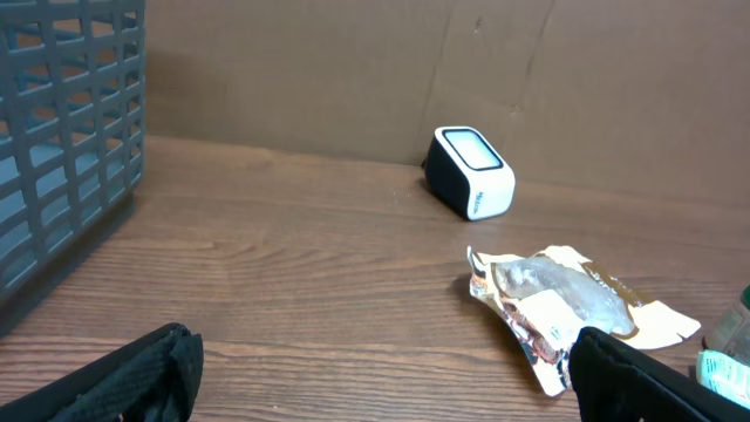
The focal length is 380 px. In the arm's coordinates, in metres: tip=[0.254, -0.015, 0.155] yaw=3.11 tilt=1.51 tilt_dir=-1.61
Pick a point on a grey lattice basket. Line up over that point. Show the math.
Grey lattice basket: pixel (72, 48)
Spot straight below the gripper: below the picture
Offset right in the picture ≈ -0.209 m
Offset up in the picture ≈ 0.208 m
Picture right, in the arm's axes = (cos(yaw), sin(yaw)) = (cos(3.11), sin(3.11)) = (-1.000, 0.032)
Picture up, in the arm's axes = (-sin(yaw), cos(yaw)) = (-0.032, -1.000)
Move = offset right * picture right + offset up * picture up = -0.209 * (-1.000, 0.032) + 0.208 * (-0.032, -1.000) = (0.202, -0.215) m
Goal = tip + move = (0.254, -0.015) + (0.202, -0.215) = (0.456, -0.230) m
Distance to move = sqrt(0.202^2 + (-0.215)^2) = 0.295 m
Lined up already (within 0.02 m)? 0.295 >= 0.02, so no
